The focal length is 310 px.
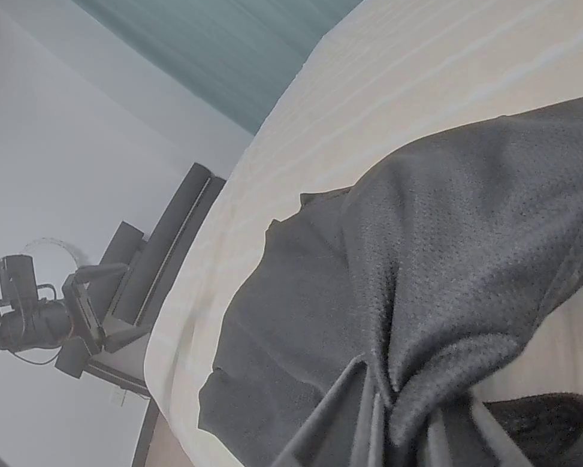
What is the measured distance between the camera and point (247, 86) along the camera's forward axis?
2.127m

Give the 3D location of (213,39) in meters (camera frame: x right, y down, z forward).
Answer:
(-0.586, -1.233, 1.863)

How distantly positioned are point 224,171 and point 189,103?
604 millimetres

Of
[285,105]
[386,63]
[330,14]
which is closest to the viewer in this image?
[386,63]

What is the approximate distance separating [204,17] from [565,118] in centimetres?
222.0

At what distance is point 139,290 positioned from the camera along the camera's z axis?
2052 millimetres

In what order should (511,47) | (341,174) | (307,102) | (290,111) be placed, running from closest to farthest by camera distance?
(511,47) < (341,174) < (307,102) < (290,111)

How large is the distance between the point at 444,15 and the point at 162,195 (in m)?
2.400

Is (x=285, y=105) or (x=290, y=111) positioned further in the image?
(x=285, y=105)

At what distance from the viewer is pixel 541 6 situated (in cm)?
14.9

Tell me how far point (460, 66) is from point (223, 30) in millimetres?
2023

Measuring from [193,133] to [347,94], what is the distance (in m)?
2.169

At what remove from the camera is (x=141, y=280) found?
6.780ft

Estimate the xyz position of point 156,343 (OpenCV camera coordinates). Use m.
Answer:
(-0.313, 0.248, 0.706)

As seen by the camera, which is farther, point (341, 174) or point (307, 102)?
point (307, 102)

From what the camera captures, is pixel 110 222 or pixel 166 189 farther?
pixel 166 189

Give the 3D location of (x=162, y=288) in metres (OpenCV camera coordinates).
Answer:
(-0.866, 0.370, 2.114)

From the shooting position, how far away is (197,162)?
235.3 cm

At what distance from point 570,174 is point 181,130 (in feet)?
8.341

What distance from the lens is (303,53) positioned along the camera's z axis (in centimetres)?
171.8

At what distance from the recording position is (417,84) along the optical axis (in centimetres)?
25.8

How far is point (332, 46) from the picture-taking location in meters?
0.842

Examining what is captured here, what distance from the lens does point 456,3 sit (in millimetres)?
279
